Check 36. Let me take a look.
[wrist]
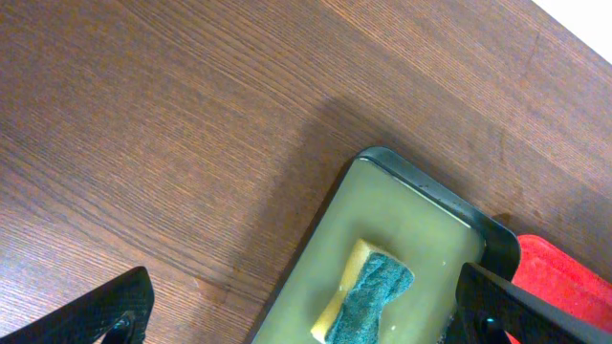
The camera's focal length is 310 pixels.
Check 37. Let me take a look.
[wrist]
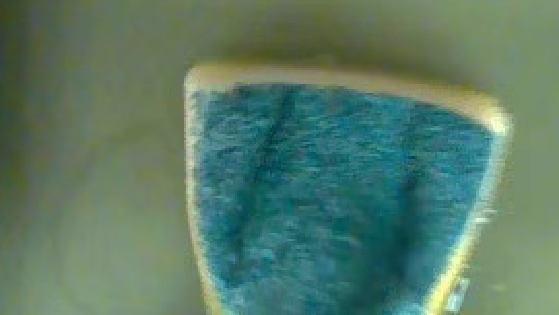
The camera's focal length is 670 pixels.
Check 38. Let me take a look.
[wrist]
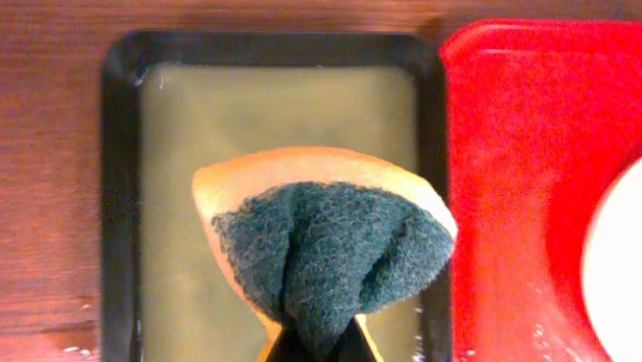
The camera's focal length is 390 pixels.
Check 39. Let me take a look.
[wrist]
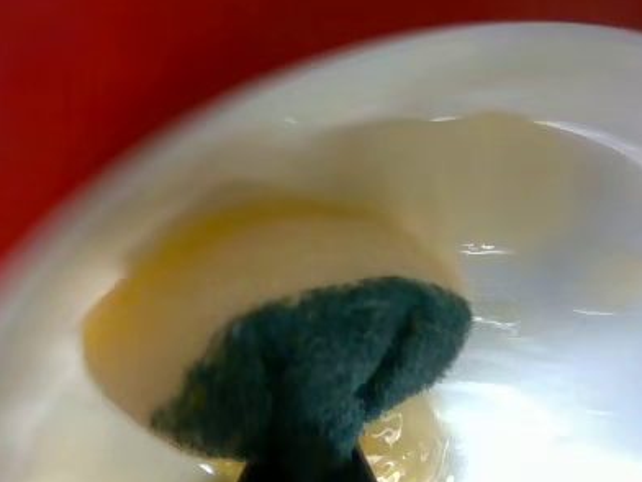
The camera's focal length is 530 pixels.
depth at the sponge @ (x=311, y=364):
0.086 m
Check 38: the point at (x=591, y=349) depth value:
0.252 m
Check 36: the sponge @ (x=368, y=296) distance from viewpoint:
0.265 m
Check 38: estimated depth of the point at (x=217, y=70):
0.246 m
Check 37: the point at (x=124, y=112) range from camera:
0.140 m
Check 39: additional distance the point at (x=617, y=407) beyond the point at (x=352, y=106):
0.031 m
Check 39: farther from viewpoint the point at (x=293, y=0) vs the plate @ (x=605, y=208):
The plate @ (x=605, y=208)
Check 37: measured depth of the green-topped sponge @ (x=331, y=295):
0.107 m
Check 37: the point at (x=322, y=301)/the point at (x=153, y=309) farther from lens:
The point at (x=153, y=309)
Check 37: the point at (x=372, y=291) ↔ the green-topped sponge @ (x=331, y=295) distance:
0.007 m
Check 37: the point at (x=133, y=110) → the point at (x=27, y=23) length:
0.026 m
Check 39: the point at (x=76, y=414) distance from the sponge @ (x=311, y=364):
0.041 m
